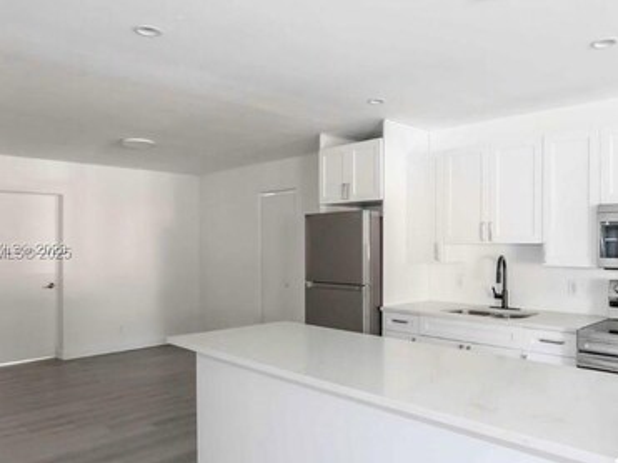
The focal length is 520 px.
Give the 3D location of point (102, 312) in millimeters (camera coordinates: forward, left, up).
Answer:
(6963, 2524, -1024)

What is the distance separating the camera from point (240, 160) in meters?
6.51

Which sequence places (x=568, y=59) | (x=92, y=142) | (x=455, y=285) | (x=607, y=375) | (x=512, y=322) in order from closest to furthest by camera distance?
(x=607, y=375) < (x=568, y=59) < (x=512, y=322) < (x=455, y=285) < (x=92, y=142)

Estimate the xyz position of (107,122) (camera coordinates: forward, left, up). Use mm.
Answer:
(4673, 1625, 890)

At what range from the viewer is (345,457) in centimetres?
204

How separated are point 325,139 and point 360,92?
139 centimetres

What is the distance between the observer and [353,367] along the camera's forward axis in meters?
2.09

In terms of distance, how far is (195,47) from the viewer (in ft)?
9.43

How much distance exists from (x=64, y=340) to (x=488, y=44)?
6.00 m

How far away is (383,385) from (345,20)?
1635mm

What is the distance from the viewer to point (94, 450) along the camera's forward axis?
3.67 m

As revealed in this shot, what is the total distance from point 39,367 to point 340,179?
4143 millimetres

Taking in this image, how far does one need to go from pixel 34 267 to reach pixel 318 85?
4725 millimetres

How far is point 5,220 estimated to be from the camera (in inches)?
253

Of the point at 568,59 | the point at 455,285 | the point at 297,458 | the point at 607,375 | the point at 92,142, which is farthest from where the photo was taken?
the point at 92,142

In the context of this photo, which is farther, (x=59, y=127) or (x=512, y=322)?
(x=59, y=127)

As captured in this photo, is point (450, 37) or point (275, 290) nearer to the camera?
point (450, 37)

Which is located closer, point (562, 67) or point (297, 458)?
point (297, 458)

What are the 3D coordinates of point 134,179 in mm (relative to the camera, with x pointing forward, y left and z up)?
(7247, 2211, 664)

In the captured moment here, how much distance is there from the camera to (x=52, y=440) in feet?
12.8

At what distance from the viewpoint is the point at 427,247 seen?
431 centimetres

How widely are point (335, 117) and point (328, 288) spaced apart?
1404 mm

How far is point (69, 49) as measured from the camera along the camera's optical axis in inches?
117
